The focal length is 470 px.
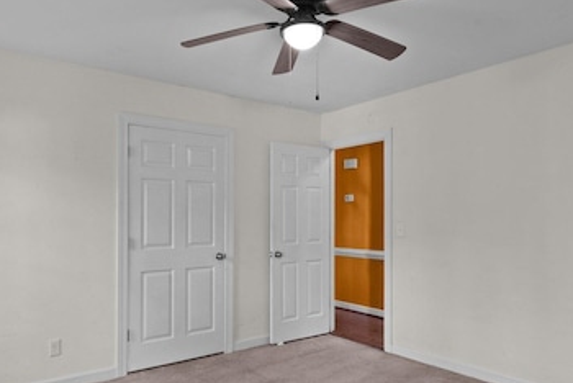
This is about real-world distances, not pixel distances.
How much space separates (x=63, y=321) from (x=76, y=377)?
441 mm

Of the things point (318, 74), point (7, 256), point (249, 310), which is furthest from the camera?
point (249, 310)

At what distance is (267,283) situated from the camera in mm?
4676

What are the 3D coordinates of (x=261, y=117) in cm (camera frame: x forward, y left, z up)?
(472, 26, 73)

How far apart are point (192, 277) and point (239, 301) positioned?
59 centimetres

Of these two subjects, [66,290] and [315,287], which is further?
[315,287]

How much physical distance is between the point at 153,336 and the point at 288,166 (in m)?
2.13

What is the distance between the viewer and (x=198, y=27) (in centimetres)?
294

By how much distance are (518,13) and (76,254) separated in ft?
11.1

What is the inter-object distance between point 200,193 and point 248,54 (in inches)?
55.3

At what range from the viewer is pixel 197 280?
13.7 feet

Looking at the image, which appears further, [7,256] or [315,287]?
[315,287]

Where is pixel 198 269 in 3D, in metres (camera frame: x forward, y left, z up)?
(4.20, 0.80, -0.71)

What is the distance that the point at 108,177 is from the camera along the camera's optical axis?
12.2 ft

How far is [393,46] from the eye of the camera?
2504mm

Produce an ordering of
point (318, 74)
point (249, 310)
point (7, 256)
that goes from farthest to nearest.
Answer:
1. point (249, 310)
2. point (318, 74)
3. point (7, 256)

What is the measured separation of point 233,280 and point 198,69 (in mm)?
1932

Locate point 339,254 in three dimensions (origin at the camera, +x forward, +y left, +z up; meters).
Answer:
(6.72, -0.74, -0.91)

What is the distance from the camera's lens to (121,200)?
12.3 feet

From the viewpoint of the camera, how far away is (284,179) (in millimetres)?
4832

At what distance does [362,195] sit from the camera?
6458 millimetres

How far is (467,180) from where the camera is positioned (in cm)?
394

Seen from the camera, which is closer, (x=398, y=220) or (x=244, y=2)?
(x=244, y=2)
